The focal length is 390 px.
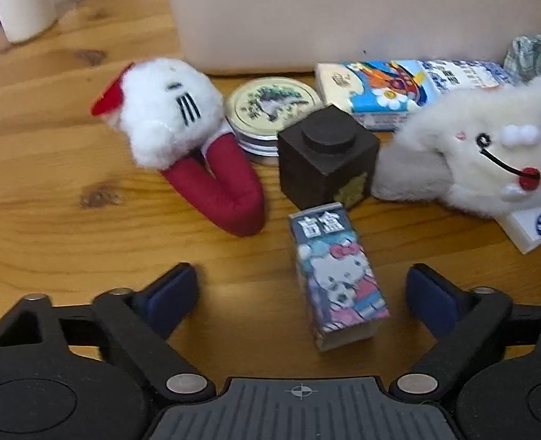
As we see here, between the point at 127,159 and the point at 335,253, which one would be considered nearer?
the point at 335,253

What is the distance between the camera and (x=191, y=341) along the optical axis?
15.3cm

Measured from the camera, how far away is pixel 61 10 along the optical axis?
1.216 ft

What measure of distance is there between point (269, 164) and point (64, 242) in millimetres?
116

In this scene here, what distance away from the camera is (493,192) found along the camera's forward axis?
147 mm

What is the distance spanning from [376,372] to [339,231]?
0.057 m

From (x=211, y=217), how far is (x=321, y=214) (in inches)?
1.95

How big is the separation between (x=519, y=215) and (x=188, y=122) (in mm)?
160

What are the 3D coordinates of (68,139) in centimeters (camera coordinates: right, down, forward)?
(-13.3, -4.9, 22.9)

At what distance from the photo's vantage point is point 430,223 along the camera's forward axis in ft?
0.583

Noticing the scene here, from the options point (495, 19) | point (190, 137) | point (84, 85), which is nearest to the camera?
point (190, 137)

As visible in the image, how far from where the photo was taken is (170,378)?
68 millimetres

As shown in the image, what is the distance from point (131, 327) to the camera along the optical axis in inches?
3.34

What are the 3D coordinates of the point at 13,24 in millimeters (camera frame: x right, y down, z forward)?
(-278, -193, 309)

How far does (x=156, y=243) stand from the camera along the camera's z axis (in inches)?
7.14

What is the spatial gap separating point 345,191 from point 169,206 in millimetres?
88

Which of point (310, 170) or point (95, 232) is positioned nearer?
point (310, 170)

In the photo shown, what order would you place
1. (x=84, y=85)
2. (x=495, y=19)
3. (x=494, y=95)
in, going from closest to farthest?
(x=494, y=95)
(x=495, y=19)
(x=84, y=85)

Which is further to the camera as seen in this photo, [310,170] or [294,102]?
[294,102]

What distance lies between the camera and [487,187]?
0.483 ft

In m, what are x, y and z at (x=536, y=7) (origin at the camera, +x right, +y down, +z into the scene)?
(0.175, -0.137, 0.187)

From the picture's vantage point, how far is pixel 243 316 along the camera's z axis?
159 millimetres

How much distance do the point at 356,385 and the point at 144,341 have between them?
4.5 centimetres
